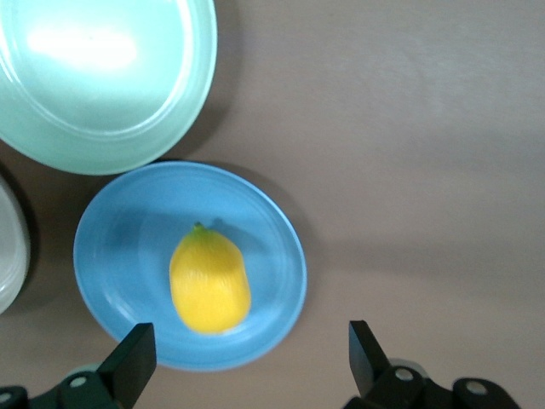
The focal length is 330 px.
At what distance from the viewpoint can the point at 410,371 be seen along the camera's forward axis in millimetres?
104

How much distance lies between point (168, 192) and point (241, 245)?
0.08 m

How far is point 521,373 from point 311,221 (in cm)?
26.3

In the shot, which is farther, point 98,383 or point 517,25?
point 517,25

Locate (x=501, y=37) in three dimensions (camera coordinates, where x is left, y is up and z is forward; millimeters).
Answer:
(-161, 120, 232)

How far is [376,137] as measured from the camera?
0.26 meters

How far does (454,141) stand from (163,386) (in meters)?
0.37

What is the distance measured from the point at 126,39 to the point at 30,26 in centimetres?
6.9

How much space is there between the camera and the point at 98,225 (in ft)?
0.89

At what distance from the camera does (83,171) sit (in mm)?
244

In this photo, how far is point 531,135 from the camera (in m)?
0.25

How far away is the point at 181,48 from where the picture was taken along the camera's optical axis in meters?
0.23

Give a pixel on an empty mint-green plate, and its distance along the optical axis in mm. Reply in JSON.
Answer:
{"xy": [102, 77], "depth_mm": 247}

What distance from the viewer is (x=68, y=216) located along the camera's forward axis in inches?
11.41

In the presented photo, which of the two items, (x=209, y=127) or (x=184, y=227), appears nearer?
(x=209, y=127)

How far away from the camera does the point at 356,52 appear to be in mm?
239

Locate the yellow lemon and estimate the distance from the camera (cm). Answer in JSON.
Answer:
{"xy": [209, 283], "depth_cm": 23.3}

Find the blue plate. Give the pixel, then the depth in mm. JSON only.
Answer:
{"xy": [119, 256], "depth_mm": 290}

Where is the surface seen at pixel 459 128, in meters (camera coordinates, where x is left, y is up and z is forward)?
(-0.143, 0.060, 0.252)
